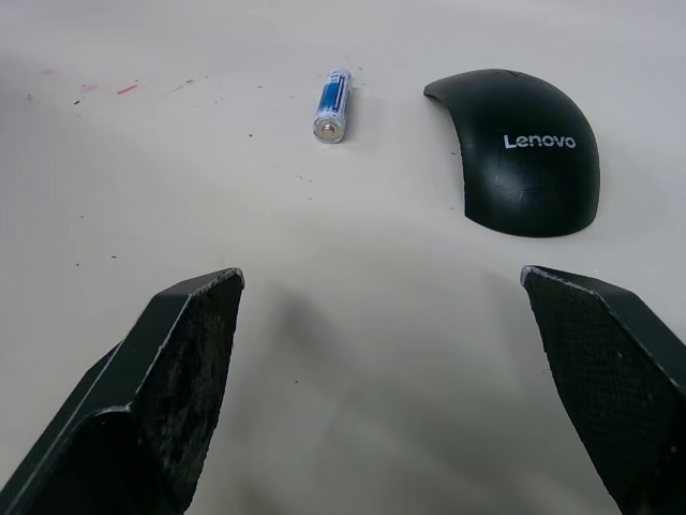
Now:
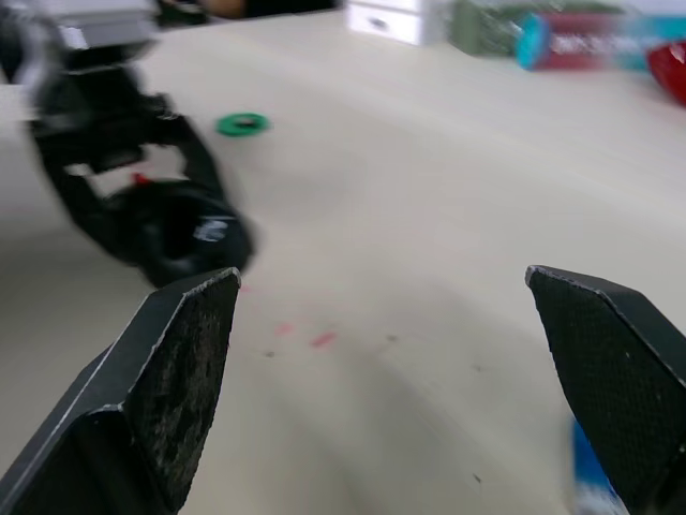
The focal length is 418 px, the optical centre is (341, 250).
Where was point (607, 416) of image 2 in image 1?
on the gripper
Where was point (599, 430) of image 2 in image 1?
on the gripper
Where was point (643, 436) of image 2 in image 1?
on the gripper
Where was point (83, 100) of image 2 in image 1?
out of view
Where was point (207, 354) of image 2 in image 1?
on the gripper
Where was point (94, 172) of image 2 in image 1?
out of view
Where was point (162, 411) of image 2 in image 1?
on the gripper
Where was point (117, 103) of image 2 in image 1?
out of view
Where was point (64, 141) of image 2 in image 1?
out of view
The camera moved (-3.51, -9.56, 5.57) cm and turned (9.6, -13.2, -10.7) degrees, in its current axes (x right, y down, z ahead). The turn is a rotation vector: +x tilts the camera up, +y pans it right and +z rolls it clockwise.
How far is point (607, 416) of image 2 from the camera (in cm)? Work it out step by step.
Match in image 1: it moves with the camera, so can't triangulate
Depth by eye: about 7.2 cm
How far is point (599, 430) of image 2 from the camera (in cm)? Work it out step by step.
Match in image 1: it moves with the camera, so can't triangulate
Depth by eye: about 7.4 cm
